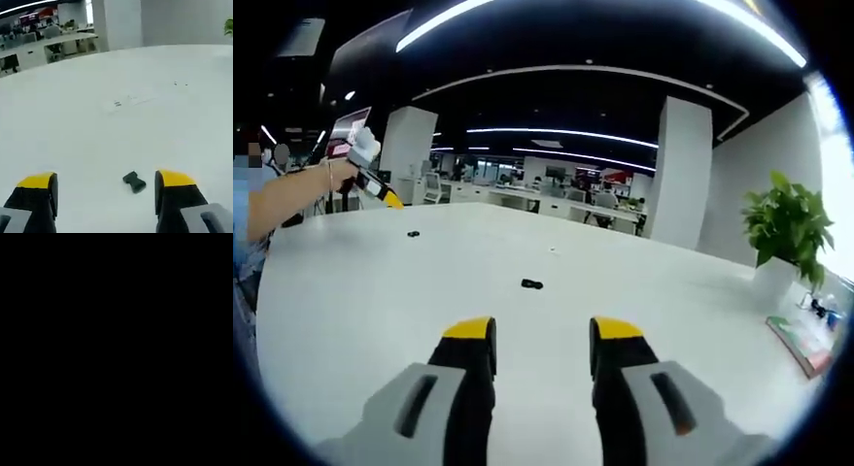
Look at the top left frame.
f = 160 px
depth from camera for the table at (44, 131) -> About 29.4 cm.
Which would the camera see as farther away: the point at (107, 49) or the point at (124, 178)? -> The point at (107, 49) is farther.
Verify: the point at (169, 136) has smaller depth from the camera than the point at (49, 19). -> yes
